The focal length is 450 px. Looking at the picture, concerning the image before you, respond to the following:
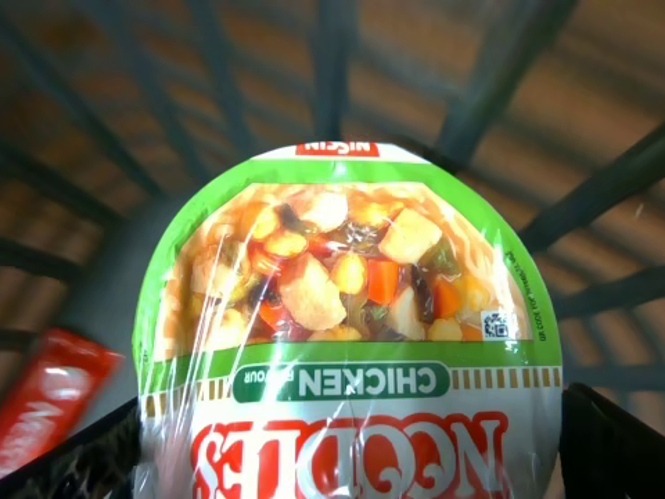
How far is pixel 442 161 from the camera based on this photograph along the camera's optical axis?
0.12m

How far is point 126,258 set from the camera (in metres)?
0.24

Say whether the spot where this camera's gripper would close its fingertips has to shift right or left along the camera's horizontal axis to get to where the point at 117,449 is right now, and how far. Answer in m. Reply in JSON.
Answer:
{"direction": "left", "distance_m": 0.042}

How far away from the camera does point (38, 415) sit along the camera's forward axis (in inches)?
8.55

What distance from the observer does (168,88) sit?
0.15 metres

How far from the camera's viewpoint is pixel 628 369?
5.54 inches

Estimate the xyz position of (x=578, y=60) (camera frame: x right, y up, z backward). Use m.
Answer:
(0.041, 0.032, -0.072)

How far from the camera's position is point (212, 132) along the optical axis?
0.569 ft

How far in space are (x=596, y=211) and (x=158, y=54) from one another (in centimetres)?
13.0

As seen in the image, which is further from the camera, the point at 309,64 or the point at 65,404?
the point at 65,404

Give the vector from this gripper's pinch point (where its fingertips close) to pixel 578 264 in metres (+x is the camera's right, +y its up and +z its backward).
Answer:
(0.067, 0.030, -0.034)

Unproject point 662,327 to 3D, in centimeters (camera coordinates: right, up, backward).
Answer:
(9.5, -2.2, -12.0)

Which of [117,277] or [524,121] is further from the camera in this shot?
[117,277]

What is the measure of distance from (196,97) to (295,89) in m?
0.05

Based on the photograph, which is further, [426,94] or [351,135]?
[351,135]

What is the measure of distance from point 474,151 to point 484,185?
1.4cm

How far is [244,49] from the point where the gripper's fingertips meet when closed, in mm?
91

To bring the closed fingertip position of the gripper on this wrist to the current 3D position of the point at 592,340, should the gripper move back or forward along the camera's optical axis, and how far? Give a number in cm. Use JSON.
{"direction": "forward", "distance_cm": 5.7}

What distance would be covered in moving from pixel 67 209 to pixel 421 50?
6.91 inches

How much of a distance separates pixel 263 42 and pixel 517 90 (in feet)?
0.20

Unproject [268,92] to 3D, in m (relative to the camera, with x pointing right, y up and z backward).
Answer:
(-0.018, 0.045, -0.129)

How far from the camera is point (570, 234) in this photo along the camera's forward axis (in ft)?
0.39

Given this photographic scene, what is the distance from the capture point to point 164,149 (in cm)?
19.8

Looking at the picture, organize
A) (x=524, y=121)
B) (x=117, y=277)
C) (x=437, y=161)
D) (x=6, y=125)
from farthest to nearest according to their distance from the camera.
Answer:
1. (x=117, y=277)
2. (x=6, y=125)
3. (x=437, y=161)
4. (x=524, y=121)

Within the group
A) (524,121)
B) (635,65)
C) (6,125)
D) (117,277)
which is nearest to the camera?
(635,65)

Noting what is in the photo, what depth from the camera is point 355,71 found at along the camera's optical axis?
103mm

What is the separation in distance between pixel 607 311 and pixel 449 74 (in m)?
0.10
